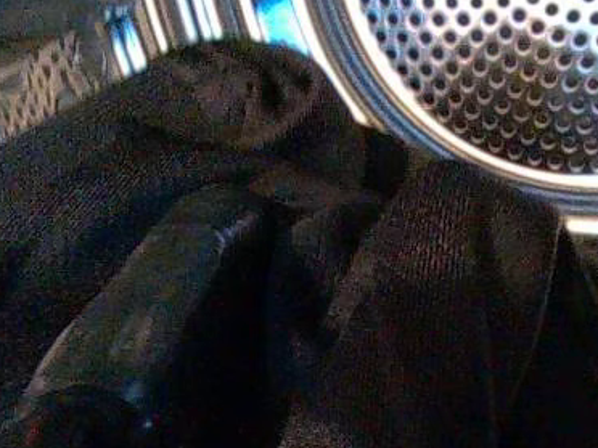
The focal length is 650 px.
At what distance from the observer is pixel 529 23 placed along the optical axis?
1.278 ft

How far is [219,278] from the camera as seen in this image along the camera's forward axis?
7.5 centimetres

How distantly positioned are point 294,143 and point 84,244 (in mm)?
40

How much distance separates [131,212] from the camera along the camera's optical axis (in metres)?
0.090

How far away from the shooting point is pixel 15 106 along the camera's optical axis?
15.33 inches

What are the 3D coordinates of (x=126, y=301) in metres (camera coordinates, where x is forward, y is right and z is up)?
(0.067, -0.017, -0.008)

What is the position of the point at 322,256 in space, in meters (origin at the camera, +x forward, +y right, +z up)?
(0.086, 0.003, -0.004)

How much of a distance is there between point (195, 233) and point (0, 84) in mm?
354

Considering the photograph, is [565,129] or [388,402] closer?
[388,402]

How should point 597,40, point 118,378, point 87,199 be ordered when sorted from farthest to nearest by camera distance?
point 597,40 > point 87,199 > point 118,378

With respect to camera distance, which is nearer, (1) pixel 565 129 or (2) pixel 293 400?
(2) pixel 293 400

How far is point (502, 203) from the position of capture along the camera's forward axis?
3.42 inches

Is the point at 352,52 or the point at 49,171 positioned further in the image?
the point at 352,52

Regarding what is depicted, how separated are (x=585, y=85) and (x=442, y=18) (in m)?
0.101

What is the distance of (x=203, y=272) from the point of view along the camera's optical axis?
0.073 meters

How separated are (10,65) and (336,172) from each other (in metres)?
0.334

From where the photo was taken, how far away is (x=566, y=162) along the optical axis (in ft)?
1.340

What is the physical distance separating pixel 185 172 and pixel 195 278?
0.030m

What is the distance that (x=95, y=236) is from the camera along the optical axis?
0.290 ft

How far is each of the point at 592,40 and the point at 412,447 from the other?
0.376 metres

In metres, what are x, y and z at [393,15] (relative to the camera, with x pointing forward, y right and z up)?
(0.434, 0.064, 0.141)

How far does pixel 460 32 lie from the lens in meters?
0.414

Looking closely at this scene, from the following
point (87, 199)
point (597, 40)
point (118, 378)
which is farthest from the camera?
point (597, 40)
